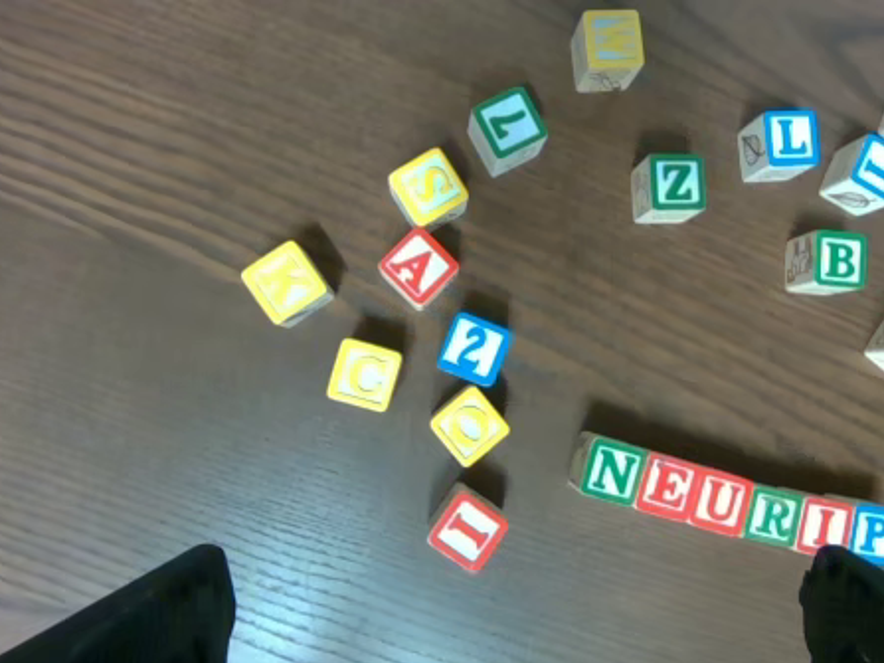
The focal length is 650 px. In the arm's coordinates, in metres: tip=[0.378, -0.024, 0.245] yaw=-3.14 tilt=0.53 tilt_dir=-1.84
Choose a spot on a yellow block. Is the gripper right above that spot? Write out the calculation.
Yellow block: at (370, 365)
Spot straight below the gripper: (435, 441)
Gap right in the picture ≈ -0.033 m
Gap up in the picture ≈ 0.039 m
Picture right, in the arm's axes = (cos(yaw), sin(yaw)) = (cos(-3.14), sin(-3.14)) = (-1.000, -0.002)
Picture up, in the arm's axes = (-sin(yaw), cos(yaw)) = (0.002, -1.000)
Move = gap right * picture right + gap up * picture up = -0.033 * (-1.000, -0.002) + 0.039 * (0.002, -1.000) = (0.033, -0.039) m
Target = tip + move = (0.378, -0.024) + (0.033, -0.039) = (0.411, -0.063) m
Length of the move = sqrt(0.033^2 + (-0.039)^2) = 0.051 m
Lined up (within 0.02 m)? 0.051 >= 0.02, so no
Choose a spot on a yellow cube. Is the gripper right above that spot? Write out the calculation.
Yellow cube: at (471, 426)
Spot straight below the gripper: (435, 441)
Gap right in the picture ≈ 0.016 m
Gap up in the picture ≈ 0.010 m
Picture right, in the arm's axes = (cos(yaw), sin(yaw)) = (cos(-3.14), sin(-3.14)) = (-1.000, -0.002)
Picture up, in the arm's axes = (-sin(yaw), cos(yaw)) = (0.002, -1.000)
Move = gap right * picture right + gap up * picture up = 0.016 * (-1.000, -0.002) + 0.010 * (0.002, -1.000) = (-0.016, -0.010) m
Target = tip + move = (0.378, -0.024) + (-0.016, -0.010) = (0.362, -0.034) m
Length of the move = sqrt((-0.016)^2 + (-0.010)^2) = 0.019 m
Lined up (within 0.02 m)? 0.019 < 0.02, so yes
